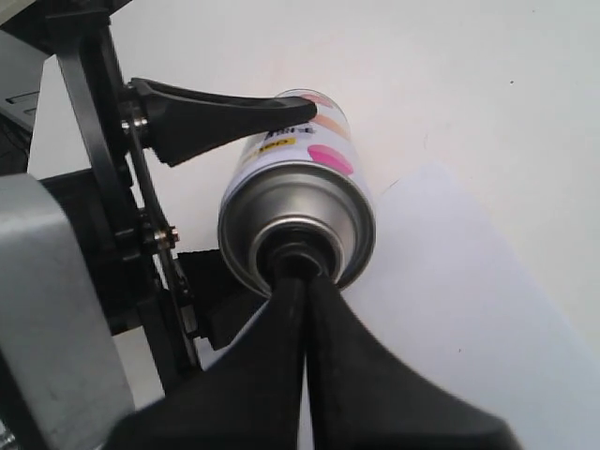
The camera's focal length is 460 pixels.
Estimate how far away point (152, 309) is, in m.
0.189
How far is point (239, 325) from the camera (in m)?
0.219
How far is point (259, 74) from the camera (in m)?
0.486
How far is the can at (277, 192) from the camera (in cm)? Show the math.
Real size ~ 5.0 cm
Endpoints: (223, 198), (365, 184)
Size in pixels = sqrt((365 - 223)**2 + (198 - 184)**2) = 143 px
Distance = focal length * real size / size in pixels = 460 * 5.0 / 143 = 16.1 cm
